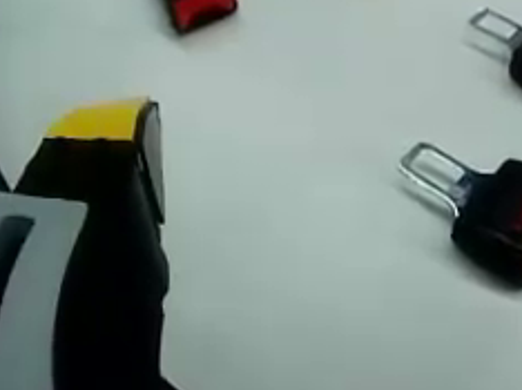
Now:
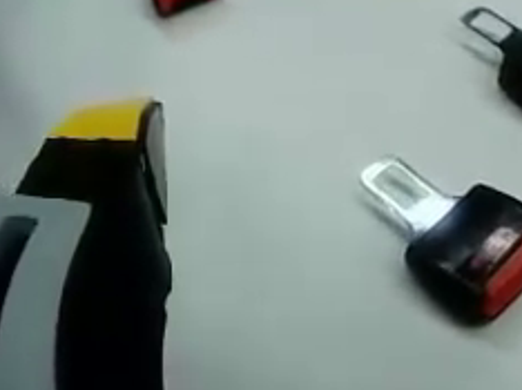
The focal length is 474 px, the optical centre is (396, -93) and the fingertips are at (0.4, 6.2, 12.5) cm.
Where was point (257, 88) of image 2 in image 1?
[283, 93]
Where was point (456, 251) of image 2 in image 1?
[499, 217]
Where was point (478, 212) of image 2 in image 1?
[513, 183]
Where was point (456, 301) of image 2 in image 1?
[500, 264]
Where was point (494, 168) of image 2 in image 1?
[516, 145]
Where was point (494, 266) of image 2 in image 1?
out of view
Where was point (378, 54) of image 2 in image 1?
[394, 57]
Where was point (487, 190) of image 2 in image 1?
[518, 163]
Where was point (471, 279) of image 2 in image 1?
[517, 241]
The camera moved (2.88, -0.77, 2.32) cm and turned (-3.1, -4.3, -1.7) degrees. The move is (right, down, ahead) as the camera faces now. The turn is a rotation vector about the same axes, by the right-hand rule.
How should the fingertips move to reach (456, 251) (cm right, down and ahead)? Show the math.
Same point in image 1: (499, 217)
Lens distortion: too large to triangulate
Depth by eye ≈ 14.4 cm
Right of the camera ≈ 2.3 cm
Down from the camera ≈ 13.1 cm
Offset = (right, down, depth) - fingertips = (2.3, 13.1, 14.4) - (0.4, 6.2, 12.5) = (1.9, 6.9, 1.9) cm
Is that point where the fingertips would close? no
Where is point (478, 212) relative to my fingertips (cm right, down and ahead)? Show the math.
Same point in image 1: (513, 183)
Lens distortion: large, but it mostly cancels out here
With the camera's turn undone = (513, 183) rotated by (3.1, 4.3, 1.7) degrees = (540, 159)
Shift in x = 540 - 478 = 62 px
Pixels from centre = 540 - 396 = 144 px
Depth = (focal length * move right - pixels from centre * move ahead) / shift = (474 * 2.88 - 144 * 2.32) / 62 = (1365.12 - 334.08) / 62 = 1031.04 / 62 = 16.6 cm
Right of the camera ≈ 3.5 cm
Down from the camera ≈ 12.8 cm
Offset = (right, down, depth) - fingertips = (3.5, 12.8, 16.6) - (0.4, 6.2, 12.5) = (3.1, 6.6, 4.1) cm
Is that point where the fingertips would close? no
